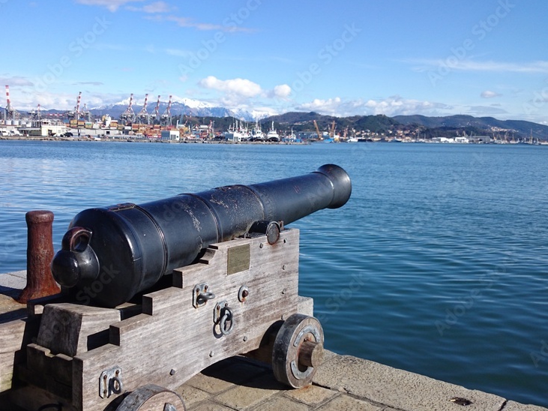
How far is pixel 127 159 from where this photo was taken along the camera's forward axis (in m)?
63.0

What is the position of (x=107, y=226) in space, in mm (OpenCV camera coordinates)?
(-883, 110, 3244)

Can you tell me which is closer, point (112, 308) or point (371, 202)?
point (112, 308)

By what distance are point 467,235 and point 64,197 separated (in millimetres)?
14953

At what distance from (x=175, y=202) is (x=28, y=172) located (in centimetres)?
3660

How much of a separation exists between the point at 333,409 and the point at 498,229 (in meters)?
15.3

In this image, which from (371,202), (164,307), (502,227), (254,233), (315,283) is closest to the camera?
(164,307)

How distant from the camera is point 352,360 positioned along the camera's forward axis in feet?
16.0

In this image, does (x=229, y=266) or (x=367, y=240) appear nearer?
(x=229, y=266)

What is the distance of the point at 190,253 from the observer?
12.1 ft

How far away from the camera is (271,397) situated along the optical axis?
4.00 meters

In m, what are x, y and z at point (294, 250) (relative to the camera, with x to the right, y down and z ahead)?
(0.15, 0.32, 4.45)

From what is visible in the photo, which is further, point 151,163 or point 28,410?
point 151,163

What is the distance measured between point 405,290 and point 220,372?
6.16 metres

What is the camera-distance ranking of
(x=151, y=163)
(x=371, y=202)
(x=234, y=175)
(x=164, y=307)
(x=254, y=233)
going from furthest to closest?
(x=151, y=163)
(x=234, y=175)
(x=371, y=202)
(x=254, y=233)
(x=164, y=307)

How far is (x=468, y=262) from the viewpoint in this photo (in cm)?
1262

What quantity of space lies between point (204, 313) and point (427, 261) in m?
9.67

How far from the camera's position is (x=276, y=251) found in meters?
4.26

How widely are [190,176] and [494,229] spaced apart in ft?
85.0

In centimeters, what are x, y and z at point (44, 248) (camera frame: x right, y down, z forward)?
(-225, 42, 598)

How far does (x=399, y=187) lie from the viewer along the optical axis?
3594 centimetres

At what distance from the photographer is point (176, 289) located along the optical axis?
11.2ft

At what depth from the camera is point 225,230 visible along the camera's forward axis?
398cm
